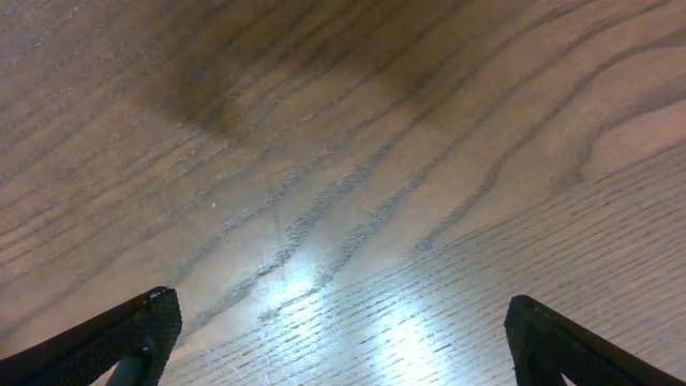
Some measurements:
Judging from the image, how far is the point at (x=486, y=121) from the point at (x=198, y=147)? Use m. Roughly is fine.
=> 0.12 m
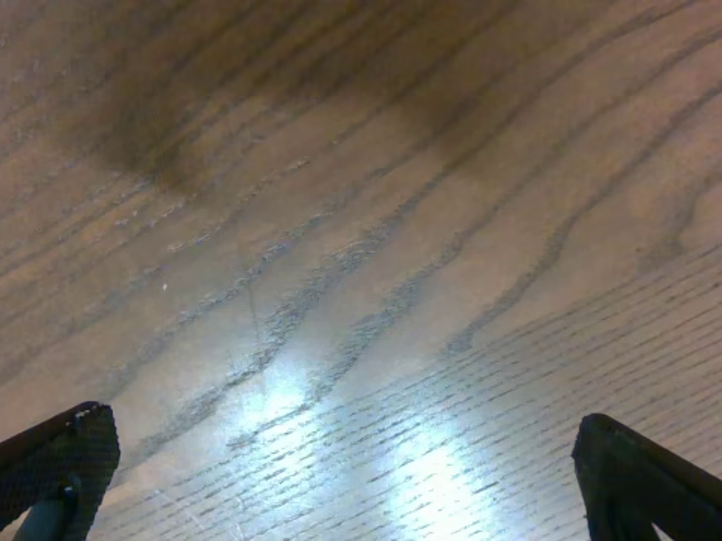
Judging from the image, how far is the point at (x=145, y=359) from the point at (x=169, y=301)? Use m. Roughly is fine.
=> 0.02 m
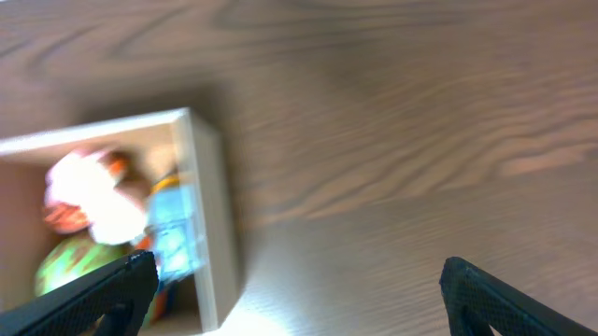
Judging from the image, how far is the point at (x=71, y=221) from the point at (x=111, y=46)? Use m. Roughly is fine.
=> 0.22 m
